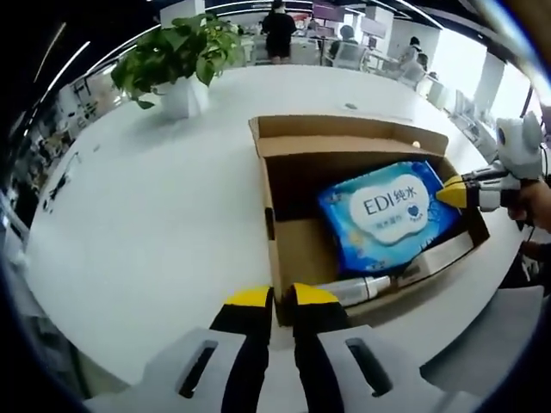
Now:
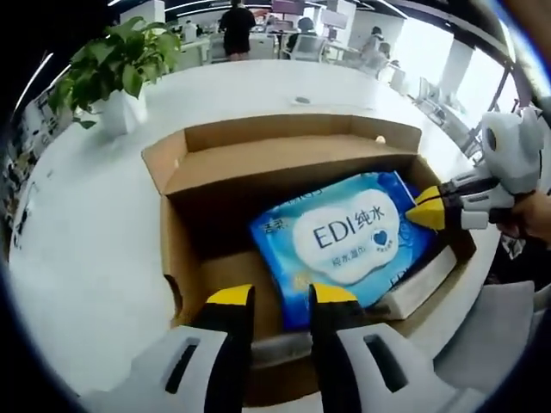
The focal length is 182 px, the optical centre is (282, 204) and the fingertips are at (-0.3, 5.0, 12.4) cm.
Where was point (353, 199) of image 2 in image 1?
[393, 180]
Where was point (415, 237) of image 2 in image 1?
[442, 214]
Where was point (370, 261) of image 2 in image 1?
[405, 227]
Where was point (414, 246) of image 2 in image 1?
[441, 222]
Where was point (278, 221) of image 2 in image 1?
[338, 195]
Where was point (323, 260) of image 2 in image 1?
[370, 223]
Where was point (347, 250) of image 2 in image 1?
[387, 218]
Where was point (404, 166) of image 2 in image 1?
[434, 163]
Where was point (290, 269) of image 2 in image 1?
[346, 227]
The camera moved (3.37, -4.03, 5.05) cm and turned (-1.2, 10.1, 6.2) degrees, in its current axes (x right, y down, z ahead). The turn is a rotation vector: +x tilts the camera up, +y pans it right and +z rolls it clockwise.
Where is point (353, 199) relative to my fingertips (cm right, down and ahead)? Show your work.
In image 1: (393, 180)
Lens distortion: too large to triangulate
Depth: about 16.3 cm
Right of the camera: about 6.7 cm
Down from the camera: about -0.5 cm
From the fingertips = (right, down, depth) - fingertips = (6.7, -0.5, 16.3) - (-0.3, 5.0, 12.4) = (7.0, -5.5, 3.9) cm
Between the fingers? no
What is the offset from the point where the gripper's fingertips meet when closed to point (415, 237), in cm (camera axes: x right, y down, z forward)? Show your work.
In image 1: (442, 214)
Lens distortion: too large to triangulate
Depth: about 14.9 cm
Right of the camera: about 13.8 cm
Down from the camera: about 3.3 cm
From the fingertips = (right, down, depth) - fingertips = (13.8, 3.3, 14.9) - (-0.3, 5.0, 12.4) = (14.1, -1.7, 2.5) cm
Between the fingers? no
